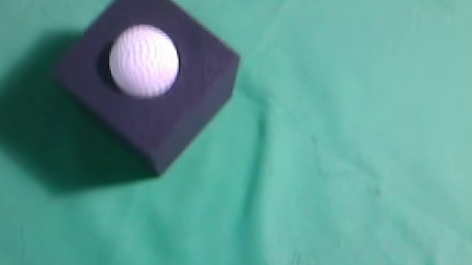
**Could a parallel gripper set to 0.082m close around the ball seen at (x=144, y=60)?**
yes

